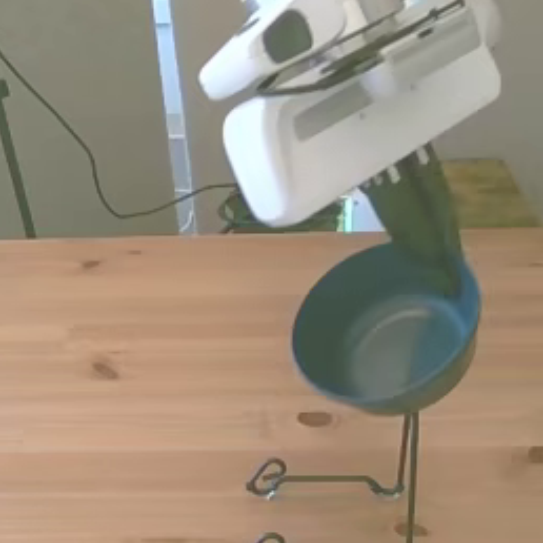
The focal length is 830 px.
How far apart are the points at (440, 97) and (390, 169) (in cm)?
6.0
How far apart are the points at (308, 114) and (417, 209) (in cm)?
9.7
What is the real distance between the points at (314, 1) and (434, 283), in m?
0.196
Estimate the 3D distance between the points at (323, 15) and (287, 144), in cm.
7.4
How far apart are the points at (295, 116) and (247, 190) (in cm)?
5.1
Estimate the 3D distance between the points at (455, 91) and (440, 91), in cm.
1.2
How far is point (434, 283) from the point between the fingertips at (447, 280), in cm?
1.0
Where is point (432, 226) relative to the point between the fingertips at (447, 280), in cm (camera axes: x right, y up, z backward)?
-1.2, 3.5, 1.4
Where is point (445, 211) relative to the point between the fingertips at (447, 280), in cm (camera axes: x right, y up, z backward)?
-0.4, 4.5, 1.3
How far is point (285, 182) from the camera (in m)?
0.469
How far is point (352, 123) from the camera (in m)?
0.495
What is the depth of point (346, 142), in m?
0.492
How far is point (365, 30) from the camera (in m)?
0.487
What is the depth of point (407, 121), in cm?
51.5
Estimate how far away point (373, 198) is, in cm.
53.1
